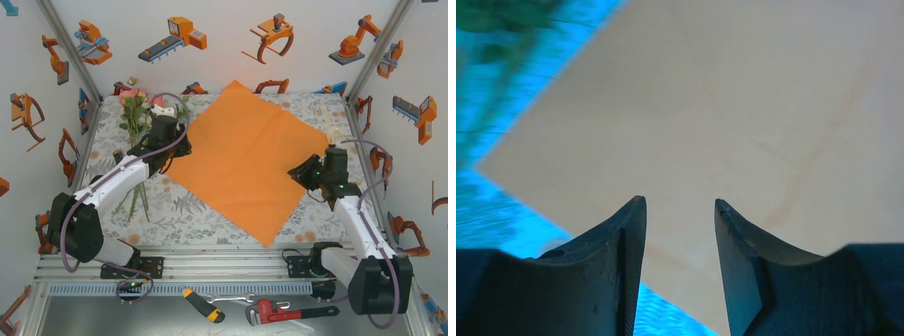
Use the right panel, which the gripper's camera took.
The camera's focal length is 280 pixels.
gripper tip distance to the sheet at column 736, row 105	20 centimeters.
